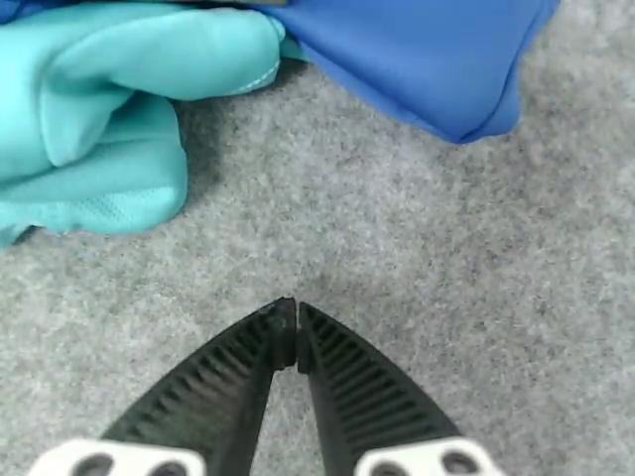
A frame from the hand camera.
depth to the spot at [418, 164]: 145 millimeters
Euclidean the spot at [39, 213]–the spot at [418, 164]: 114 millimeters
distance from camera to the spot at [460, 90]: 135 millimeters
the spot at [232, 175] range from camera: 142 millimeters
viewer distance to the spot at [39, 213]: 127 millimeters
